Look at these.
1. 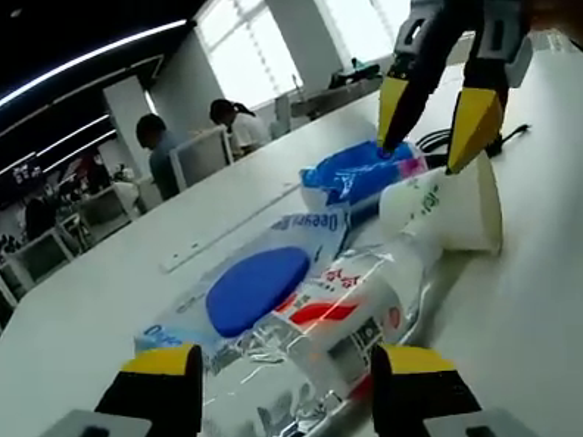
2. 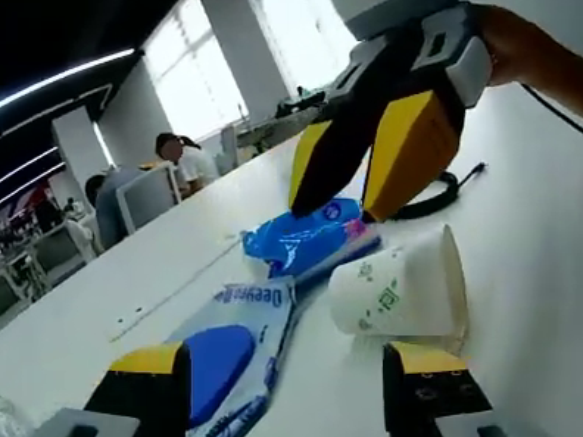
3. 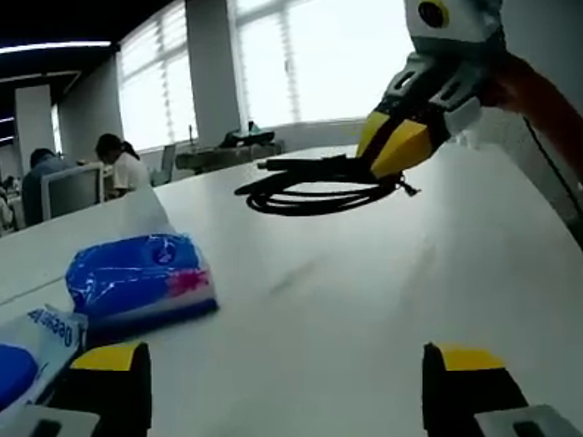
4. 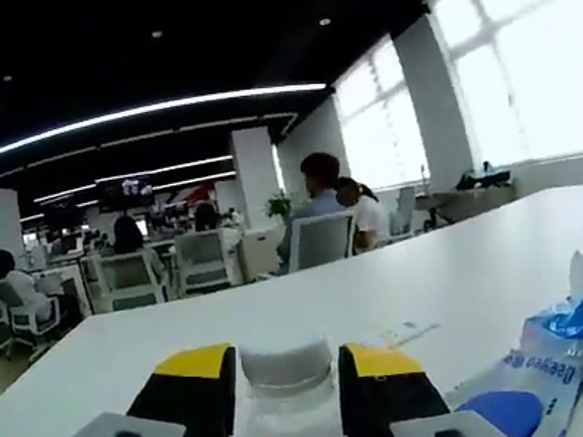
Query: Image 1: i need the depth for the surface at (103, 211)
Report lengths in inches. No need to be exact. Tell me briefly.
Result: 99 inches.
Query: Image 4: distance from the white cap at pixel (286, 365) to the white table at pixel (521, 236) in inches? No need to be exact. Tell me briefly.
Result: Close to 35 inches.
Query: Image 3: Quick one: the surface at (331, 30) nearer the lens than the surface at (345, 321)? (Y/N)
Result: N
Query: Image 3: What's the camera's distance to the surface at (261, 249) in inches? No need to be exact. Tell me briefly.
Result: 15 inches or so.
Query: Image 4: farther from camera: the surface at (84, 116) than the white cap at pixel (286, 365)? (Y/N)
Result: Y
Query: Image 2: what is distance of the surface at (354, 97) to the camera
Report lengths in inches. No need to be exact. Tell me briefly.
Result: Looks like 6 inches.
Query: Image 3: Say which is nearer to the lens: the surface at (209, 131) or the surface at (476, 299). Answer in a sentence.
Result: The closer one is the surface at (476, 299).
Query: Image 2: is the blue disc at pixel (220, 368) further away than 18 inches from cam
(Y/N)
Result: N
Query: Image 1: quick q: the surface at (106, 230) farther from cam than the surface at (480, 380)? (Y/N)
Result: Y
